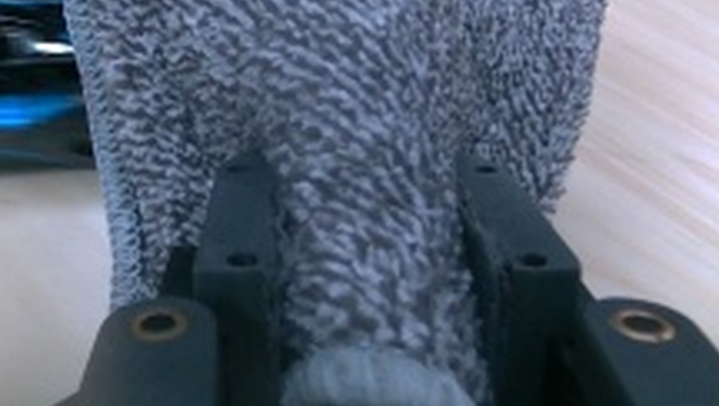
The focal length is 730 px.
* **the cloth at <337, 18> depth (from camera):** 4 in
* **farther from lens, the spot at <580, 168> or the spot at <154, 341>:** the spot at <580, 168>
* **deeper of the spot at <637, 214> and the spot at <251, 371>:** the spot at <637, 214>
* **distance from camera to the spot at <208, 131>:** 4 in
